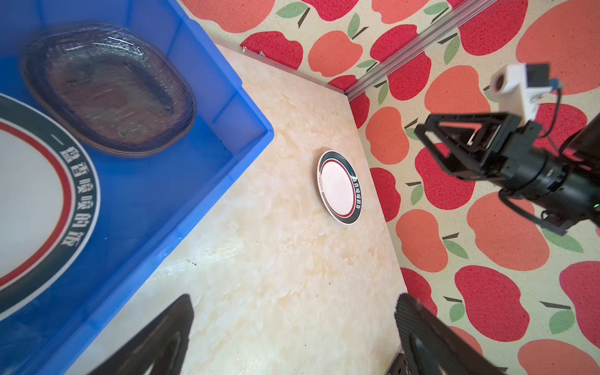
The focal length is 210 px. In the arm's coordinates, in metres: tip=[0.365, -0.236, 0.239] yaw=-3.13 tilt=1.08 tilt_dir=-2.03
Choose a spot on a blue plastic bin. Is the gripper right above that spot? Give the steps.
Blue plastic bin: pixel (161, 190)
Going straight down, the gripper lands at: (169, 297)
Offset right in the picture ≈ -0.036 m
Offset up in the picture ≈ 0.115 m
Picture right, in the arm's axes = (cos(yaw), sin(yaw)) = (cos(-3.13), sin(-3.13)) = (-1.000, -0.012)
Picture up, in the arm's axes = (-sin(yaw), cos(yaw)) = (0.012, -1.000)
Move = offset right × picture right + offset up × picture up = -0.036 × (-1.000, -0.012) + 0.115 × (0.012, -1.000) = (0.037, -0.115) m
Target = tip + move = (0.365, -0.236) + (0.037, -0.115) = (0.402, -0.351) m
Length of the move = √(0.037² + (-0.115)²) = 0.121 m
Lined up (within 0.02 m)? 0.121 ≥ 0.02, so no
